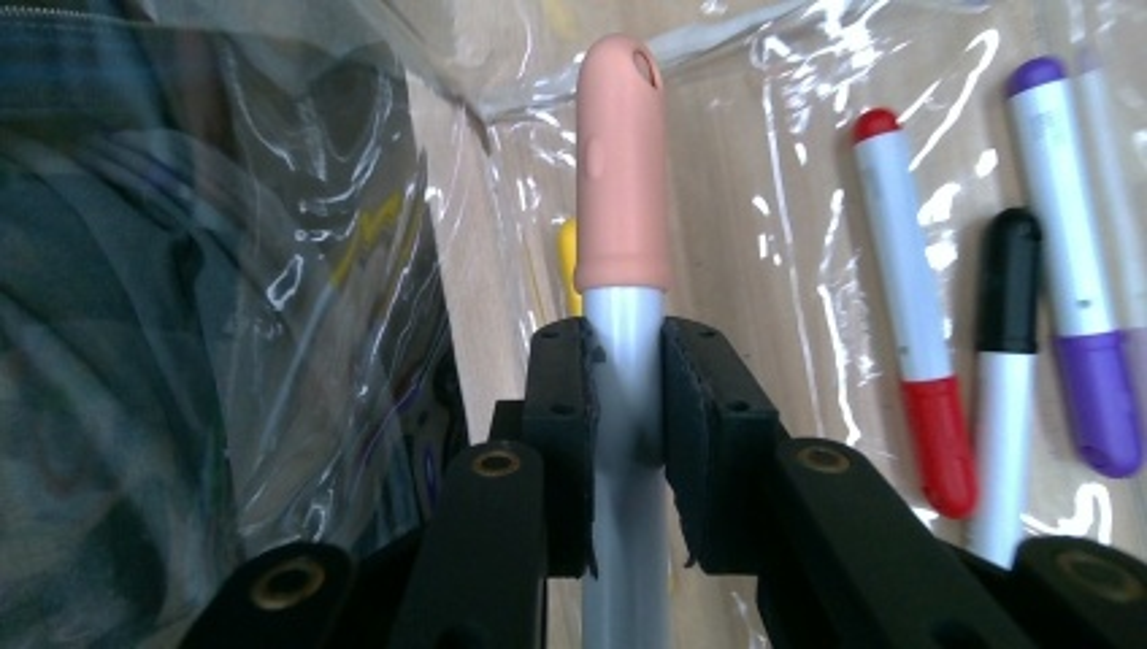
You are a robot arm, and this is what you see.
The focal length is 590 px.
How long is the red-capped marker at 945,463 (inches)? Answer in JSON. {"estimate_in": 5.4}
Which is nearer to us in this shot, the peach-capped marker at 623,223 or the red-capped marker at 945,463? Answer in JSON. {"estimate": "peach-capped marker"}
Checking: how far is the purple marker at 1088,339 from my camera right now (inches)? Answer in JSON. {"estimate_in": 7.2}
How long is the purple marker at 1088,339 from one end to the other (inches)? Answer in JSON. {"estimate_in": 5.3}
